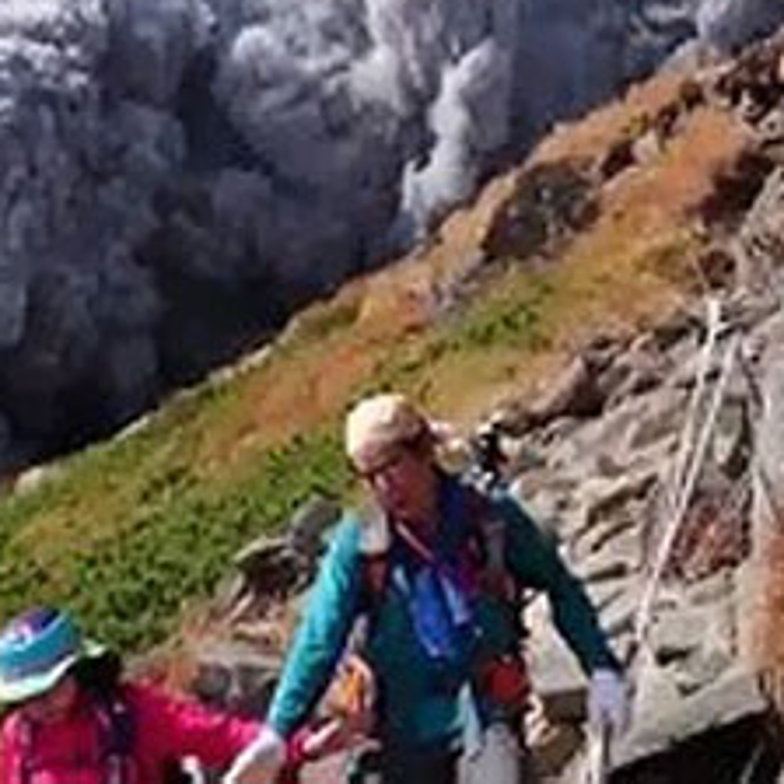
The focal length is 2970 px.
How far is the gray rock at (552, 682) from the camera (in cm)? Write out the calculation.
Edges: (549, 631), (562, 722)
Actual span ≈ 35.8 cm
Span in pixels = √((562 - 549)² + (722 - 631)²) = 92 px
Distance from the camera = focal length × actual span / span in pixels = 2970 × 35.8 / 92 = 1155.7 cm
